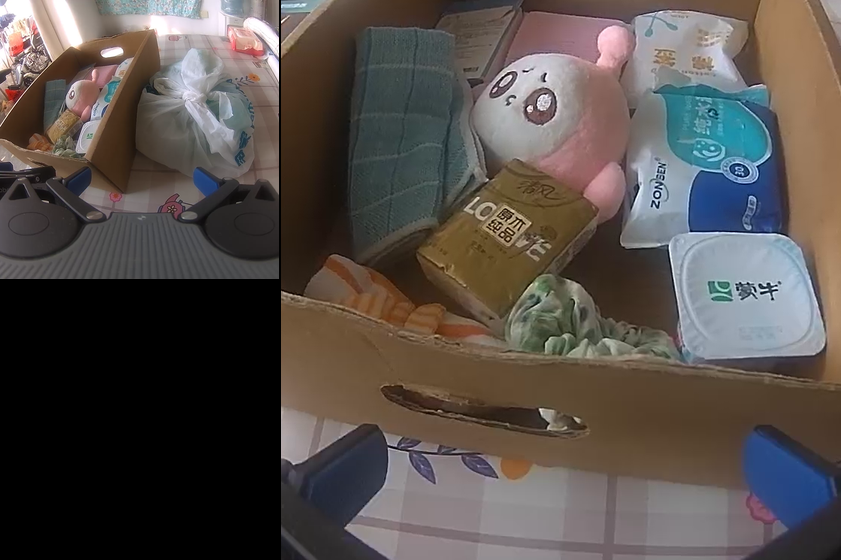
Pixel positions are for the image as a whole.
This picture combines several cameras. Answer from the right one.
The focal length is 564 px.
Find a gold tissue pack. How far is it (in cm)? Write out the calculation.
Pixel: (505, 238)
Opposite edges: (451, 298), (563, 182)
Span in the image = sqrt((563 - 451)**2 + (298 - 182)**2) = 161 px
Actual span ~ 7.9 cm
Distance = focal length * actual span / span in the image = 564 * 7.9 / 161 = 27.7 cm
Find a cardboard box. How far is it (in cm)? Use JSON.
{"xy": [441, 373], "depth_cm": 18.0}
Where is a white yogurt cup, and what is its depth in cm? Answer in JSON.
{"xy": [745, 295], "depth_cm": 23.1}
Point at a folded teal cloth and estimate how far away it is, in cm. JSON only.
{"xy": [404, 133], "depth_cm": 31.1}
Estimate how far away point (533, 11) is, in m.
0.44
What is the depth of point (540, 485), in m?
0.26
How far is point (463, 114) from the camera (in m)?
0.32
